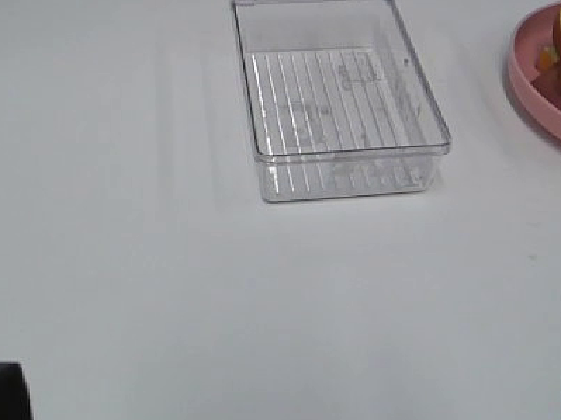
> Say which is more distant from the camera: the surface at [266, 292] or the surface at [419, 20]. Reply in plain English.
Between the surface at [266, 292] and the surface at [419, 20], the object deeper in the scene is the surface at [419, 20].
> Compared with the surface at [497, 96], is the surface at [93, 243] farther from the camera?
No
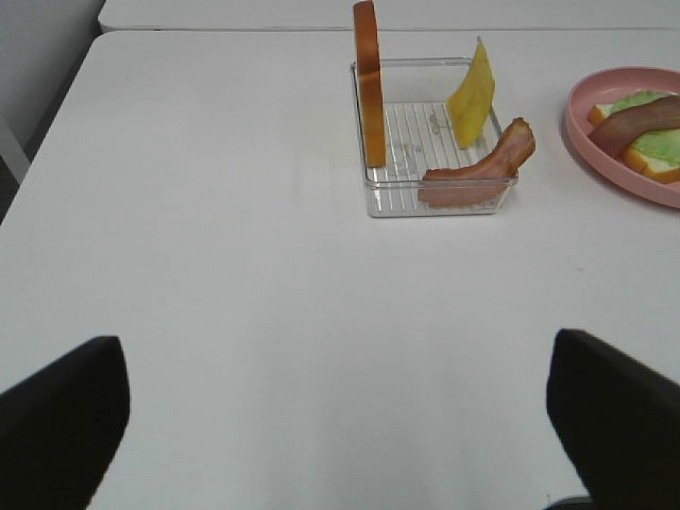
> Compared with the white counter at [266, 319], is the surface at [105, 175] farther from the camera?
Yes
